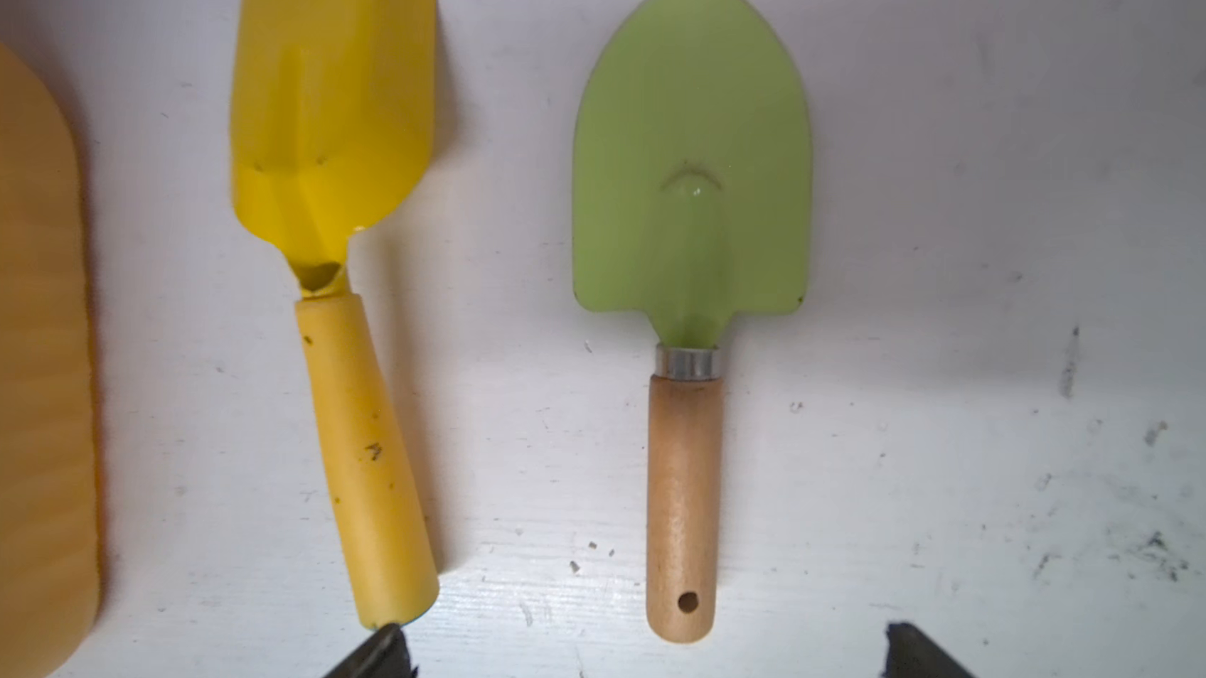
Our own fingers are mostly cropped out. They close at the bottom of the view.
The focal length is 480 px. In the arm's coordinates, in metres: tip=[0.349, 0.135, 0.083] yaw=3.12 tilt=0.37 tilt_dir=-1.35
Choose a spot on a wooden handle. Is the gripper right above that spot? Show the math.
Wooden handle: pixel (685, 493)
Going straight down, the gripper lands at: (658, 537)
Error right in the picture ~ 0.009 m
Error up in the picture ~ 0.013 m
Picture right, in the arm's axes = (cos(yaw), sin(yaw)) = (cos(3.12), sin(3.12)) = (-1.000, 0.022)
Picture up, in the arm's axes = (-sin(yaw), cos(yaw)) = (-0.022, -1.000)
Move = error right * picture right + error up * picture up = 0.009 * (-1.000, 0.022) + 0.013 * (-0.022, -1.000) = (-0.009, -0.013) m
Target = tip + move = (0.349, 0.135) + (-0.009, -0.013) = (0.340, 0.122) m
Length of the move = sqrt((-0.009)**2 + (-0.013)**2) = 0.016 m
Lined up (within 0.02 m)? 0.016 < 0.02, so yes
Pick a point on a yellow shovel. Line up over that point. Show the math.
Yellow shovel: pixel (334, 99)
Going straight down, the gripper lands at: (658, 537)
Error right in the picture ~ -0.086 m
Error up in the picture ~ 0.114 m
Picture right, in the arm's axes = (cos(yaw), sin(yaw)) = (cos(3.12), sin(3.12)) = (-1.000, 0.022)
Picture up, in the arm's axes = (-sin(yaw), cos(yaw)) = (-0.022, -1.000)
Move = error right * picture right + error up * picture up = -0.086 * (-1.000, 0.022) + 0.114 * (-0.022, -1.000) = (0.083, -0.116) m
Target = tip + move = (0.349, 0.135) + (0.083, -0.116) = (0.432, 0.019) m
Length of the move = sqrt(0.083**2 + (-0.116)**2) = 0.143 m
Lined up before moving (within 0.02 m)? 0.143 >= 0.02, so no
